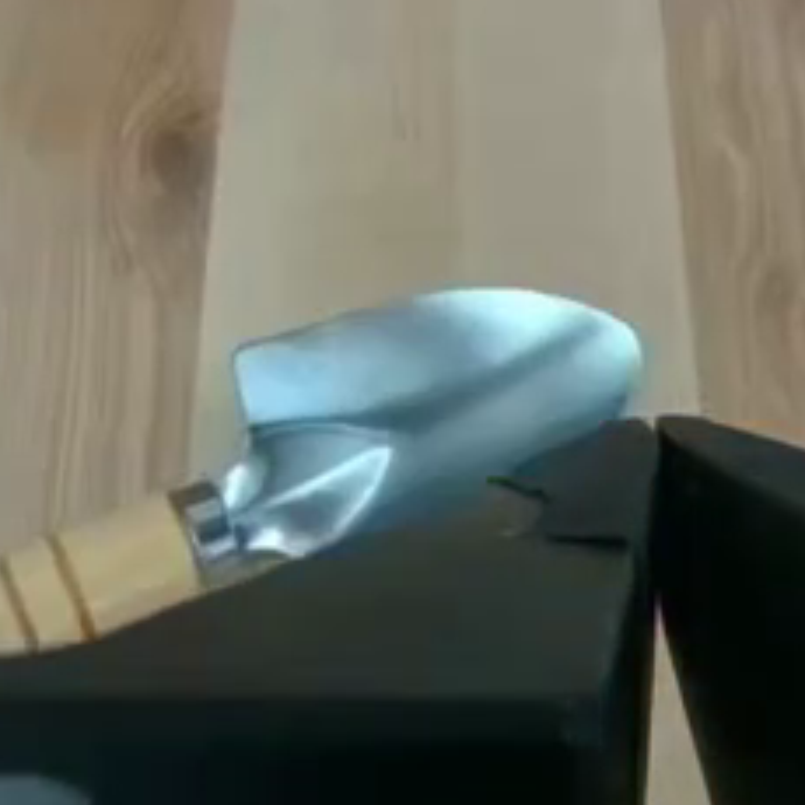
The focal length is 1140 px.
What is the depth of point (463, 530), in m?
0.066
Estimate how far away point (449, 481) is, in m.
0.179
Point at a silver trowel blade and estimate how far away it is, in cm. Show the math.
Position in the image: (414, 393)
Edge pixels: (234, 462), (636, 340)
Size in pixels = √((636 − 234)² + (462 − 340)²) = 420 px
Real size ≈ 6.7 cm
Distance = focal length × real size / size in pixels = 1140 × 6.7 / 420 = 18.2 cm
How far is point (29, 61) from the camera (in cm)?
20.6
